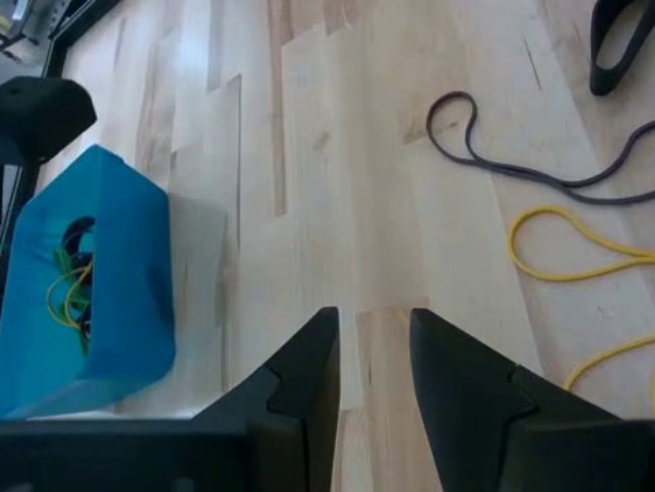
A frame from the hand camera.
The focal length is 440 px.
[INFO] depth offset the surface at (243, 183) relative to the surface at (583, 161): 5.3 inches
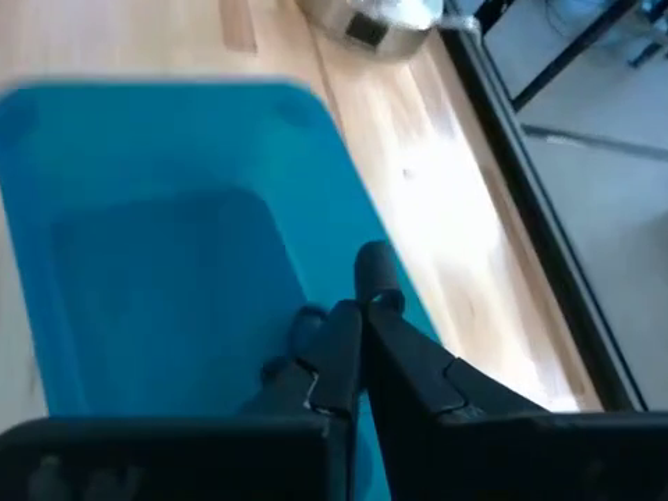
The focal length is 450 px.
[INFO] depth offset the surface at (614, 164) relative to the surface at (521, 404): 89.6 inches
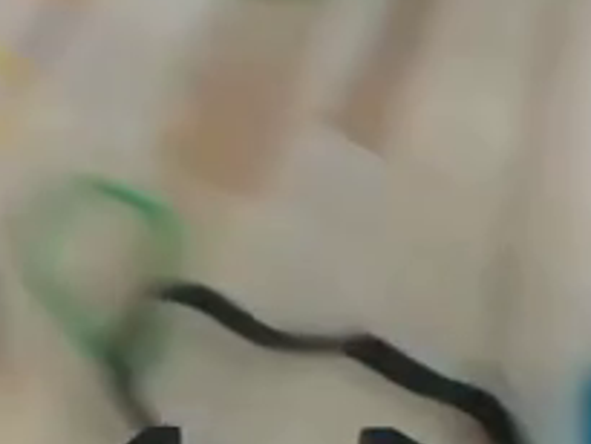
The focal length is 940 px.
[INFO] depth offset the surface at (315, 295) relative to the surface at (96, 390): 2.0 inches
